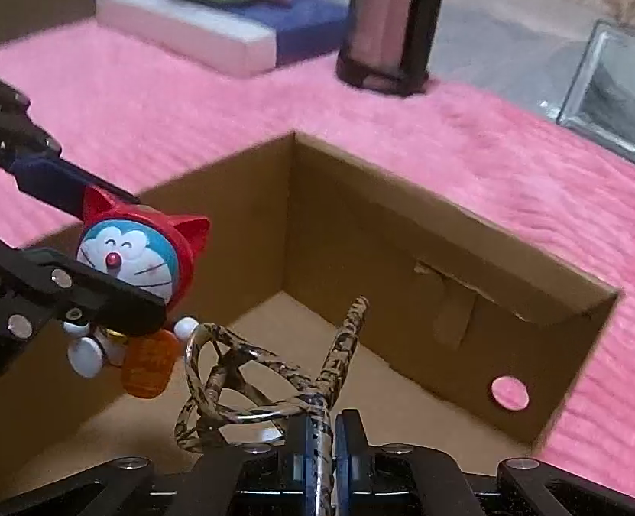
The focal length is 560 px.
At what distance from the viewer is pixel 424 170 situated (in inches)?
22.11

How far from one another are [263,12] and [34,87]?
339mm

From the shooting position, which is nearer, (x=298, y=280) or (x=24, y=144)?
(x=24, y=144)

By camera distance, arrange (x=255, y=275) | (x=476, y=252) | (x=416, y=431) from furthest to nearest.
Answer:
1. (x=255, y=275)
2. (x=416, y=431)
3. (x=476, y=252)

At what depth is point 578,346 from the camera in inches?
10.22

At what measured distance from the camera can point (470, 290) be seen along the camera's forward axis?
11.44 inches

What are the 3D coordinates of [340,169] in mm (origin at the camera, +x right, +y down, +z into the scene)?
(13, -50, 319)

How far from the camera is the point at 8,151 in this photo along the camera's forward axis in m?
0.179

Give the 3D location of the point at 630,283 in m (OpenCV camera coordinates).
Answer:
(0.268, 0.020, 0.441)

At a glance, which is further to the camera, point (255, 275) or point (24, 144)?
point (255, 275)

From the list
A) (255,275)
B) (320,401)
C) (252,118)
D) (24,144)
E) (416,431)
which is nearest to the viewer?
(320,401)

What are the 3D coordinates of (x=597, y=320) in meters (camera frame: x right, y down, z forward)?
(0.131, 0.028, 0.245)

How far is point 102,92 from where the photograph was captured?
2.100ft

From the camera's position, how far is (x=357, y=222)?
1.074ft

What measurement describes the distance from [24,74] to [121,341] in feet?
2.097

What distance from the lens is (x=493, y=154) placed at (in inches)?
23.41

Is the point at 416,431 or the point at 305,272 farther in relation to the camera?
the point at 305,272

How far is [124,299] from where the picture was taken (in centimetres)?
17.3

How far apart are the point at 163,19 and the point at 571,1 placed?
1598 mm

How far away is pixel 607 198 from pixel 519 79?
363mm

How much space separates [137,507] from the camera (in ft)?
0.249

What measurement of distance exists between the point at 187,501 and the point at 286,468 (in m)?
0.024

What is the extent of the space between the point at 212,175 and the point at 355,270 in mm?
103
